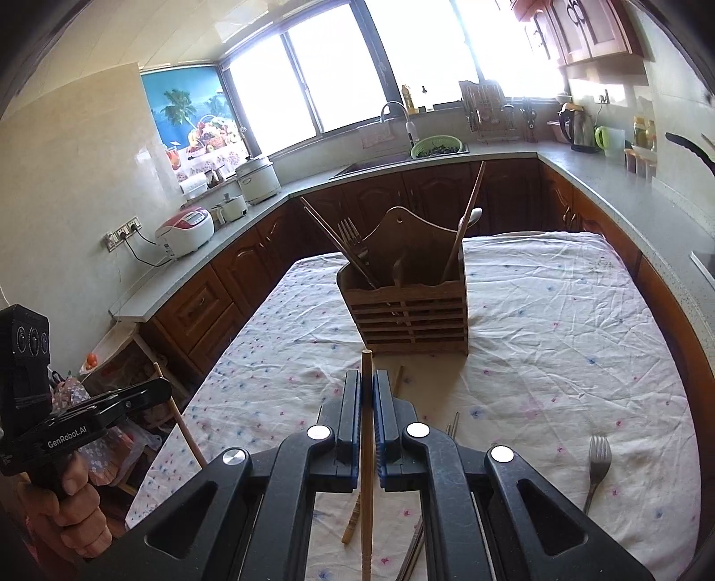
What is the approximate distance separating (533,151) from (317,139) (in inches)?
64.29

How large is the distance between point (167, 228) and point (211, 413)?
1.16 m

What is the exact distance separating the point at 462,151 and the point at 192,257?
1475 mm

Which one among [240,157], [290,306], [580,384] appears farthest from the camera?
[240,157]

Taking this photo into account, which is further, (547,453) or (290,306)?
(290,306)

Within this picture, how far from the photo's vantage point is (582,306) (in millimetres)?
325

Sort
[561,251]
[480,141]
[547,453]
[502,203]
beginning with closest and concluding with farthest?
[547,453]
[561,251]
[502,203]
[480,141]

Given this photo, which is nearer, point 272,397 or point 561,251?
point 272,397

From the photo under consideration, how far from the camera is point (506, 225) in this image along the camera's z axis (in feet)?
4.16

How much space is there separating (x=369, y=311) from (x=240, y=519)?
0.971 feet

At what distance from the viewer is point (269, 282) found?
1.44m

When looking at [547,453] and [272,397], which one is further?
[272,397]

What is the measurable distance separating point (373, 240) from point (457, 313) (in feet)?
0.46

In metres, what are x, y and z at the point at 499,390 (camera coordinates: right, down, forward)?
(0.160, 0.098, 0.286)

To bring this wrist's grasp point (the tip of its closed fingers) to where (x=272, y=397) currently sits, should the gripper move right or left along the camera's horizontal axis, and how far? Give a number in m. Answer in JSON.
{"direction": "left", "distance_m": 0.137}

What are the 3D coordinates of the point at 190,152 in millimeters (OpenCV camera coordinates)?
(-1295, -1157, 1515)

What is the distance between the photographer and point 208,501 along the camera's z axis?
0.05 meters

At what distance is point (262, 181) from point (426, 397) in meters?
1.76

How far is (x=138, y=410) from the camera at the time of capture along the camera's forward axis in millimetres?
136

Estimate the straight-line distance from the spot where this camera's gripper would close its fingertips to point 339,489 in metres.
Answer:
0.07

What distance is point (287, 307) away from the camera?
0.57 m

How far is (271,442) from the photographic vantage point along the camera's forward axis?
1.042 feet

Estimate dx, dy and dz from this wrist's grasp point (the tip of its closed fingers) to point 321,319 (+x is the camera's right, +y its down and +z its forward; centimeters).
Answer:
(-7.9, -1.4, 37.4)

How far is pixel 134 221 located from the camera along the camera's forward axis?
1.10 m

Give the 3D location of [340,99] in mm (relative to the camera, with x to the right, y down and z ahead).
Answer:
(-181, -1621, 1707)

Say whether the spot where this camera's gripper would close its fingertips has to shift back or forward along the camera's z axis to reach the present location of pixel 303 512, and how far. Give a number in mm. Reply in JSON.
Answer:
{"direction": "back", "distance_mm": 78}

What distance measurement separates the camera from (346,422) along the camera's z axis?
85 millimetres
